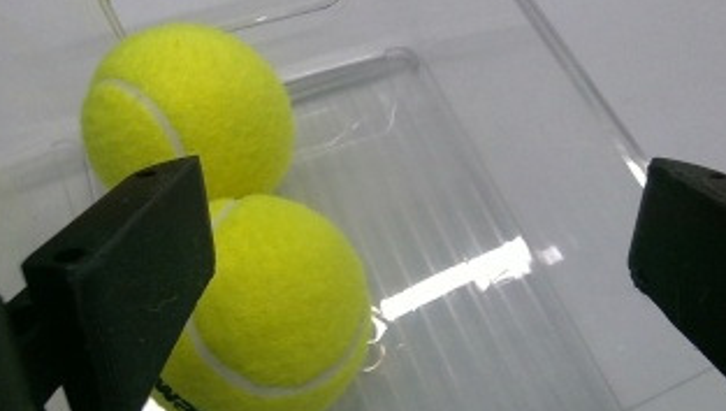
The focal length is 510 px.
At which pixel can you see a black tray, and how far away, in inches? Not in view
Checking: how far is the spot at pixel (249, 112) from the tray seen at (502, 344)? 4.6 inches
